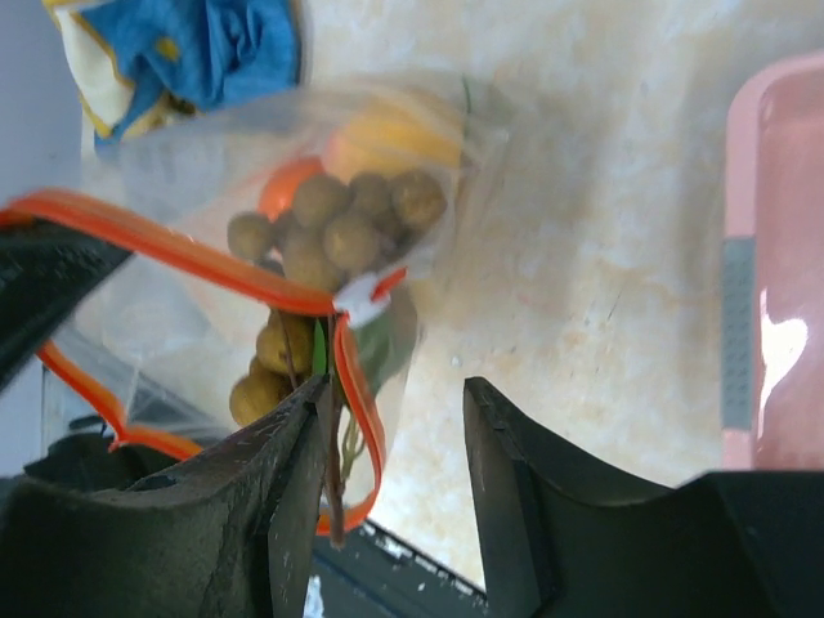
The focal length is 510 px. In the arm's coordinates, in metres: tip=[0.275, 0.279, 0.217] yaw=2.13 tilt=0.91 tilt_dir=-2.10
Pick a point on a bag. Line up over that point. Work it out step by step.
Bag: at (259, 289)
Spot straight below the gripper: (564, 320)
Error right in the image: about -0.042 m
Error up in the image: about 0.026 m
Image right, in the arm's axes = (cos(yaw), sin(yaw)) = (cos(2.13), sin(2.13)) = (-0.531, 0.848)
Image up, in the arm's axes = (-sin(yaw), cos(yaw)) = (-0.848, -0.531)
Move = error right * image right + error up * image up = -0.042 * (-0.531, 0.848) + 0.026 * (-0.848, -0.531) = (0.000, -0.049) m
Goal = tip + move = (0.275, 0.279) + (0.000, -0.049) = (0.275, 0.230) m
Length of the move = sqrt(0.000^2 + (-0.049)^2) = 0.049 m
Already lined up (within 0.02 m)? 0.049 >= 0.02, so no
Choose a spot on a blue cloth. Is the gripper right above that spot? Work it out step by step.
Blue cloth: at (236, 48)
Spot straight below the gripper: (564, 320)
Error right in the image: about -0.257 m
Error up in the image: about 0.204 m
Image right, in the arm's axes = (cos(yaw), sin(yaw)) = (cos(2.13), sin(2.13)) = (-0.531, 0.848)
Image up, in the arm's axes = (-sin(yaw), cos(yaw)) = (-0.848, -0.531)
Move = error right * image right + error up * image up = -0.257 * (-0.531, 0.848) + 0.204 * (-0.848, -0.531) = (-0.037, -0.326) m
Goal = tip + move = (0.275, 0.279) + (-0.037, -0.326) = (0.238, -0.047) m
Length of the move = sqrt((-0.037)^2 + (-0.326)^2) = 0.328 m
Lined up (within 0.02 m)? 0.328 >= 0.02, so no
